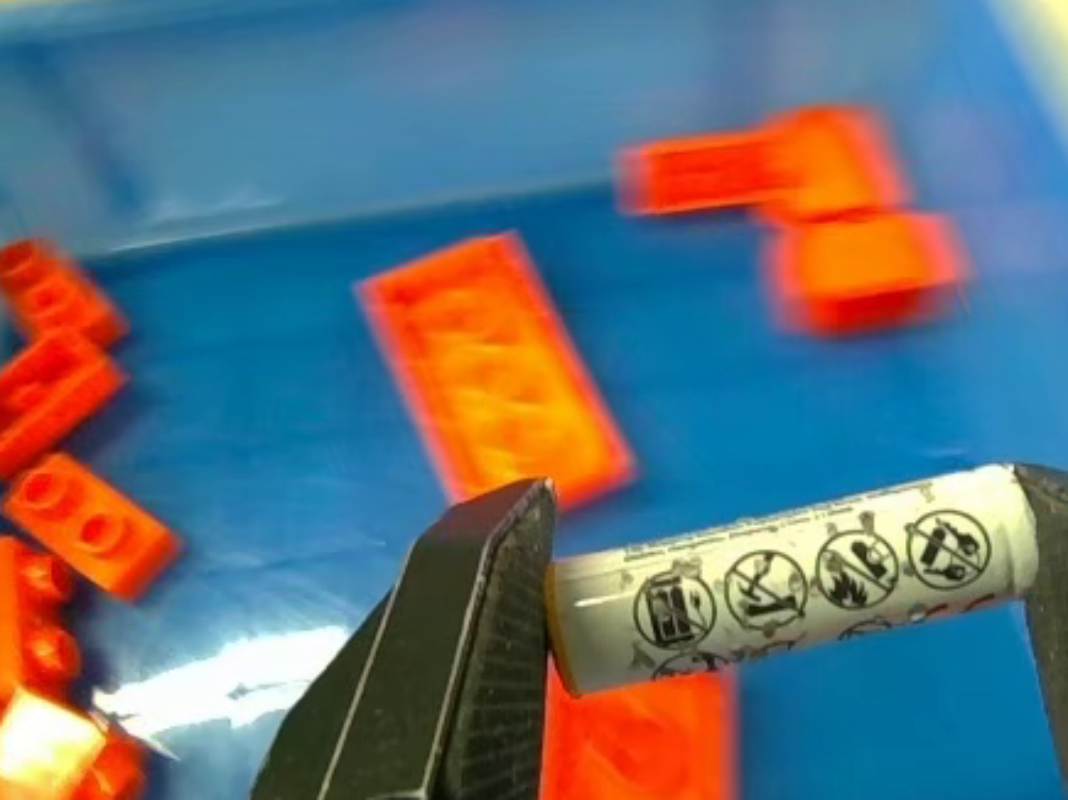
Prompt: Shove the battery at (742, 592) toward the orange brick at (60, 501): does it go left or right in this picture?
[A] right
[B] left
Response: B

Prompt: Does the battery at (742, 592) lie within pixel columns 0 to width / 2?
[A] no
[B] yes
Response: A

Prompt: If this photo were converted to a disparity image with closer points shown lighter, which would be darker, the orange brick at (60, 501) or the battery at (742, 592)?
[A] the battery
[B] the orange brick
Response: B

